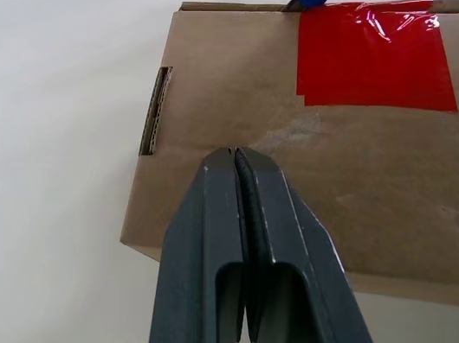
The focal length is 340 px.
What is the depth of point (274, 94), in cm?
11.2
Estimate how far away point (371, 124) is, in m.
0.102
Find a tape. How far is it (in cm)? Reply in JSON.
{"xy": [374, 57], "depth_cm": 11.2}
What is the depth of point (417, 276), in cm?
8.1
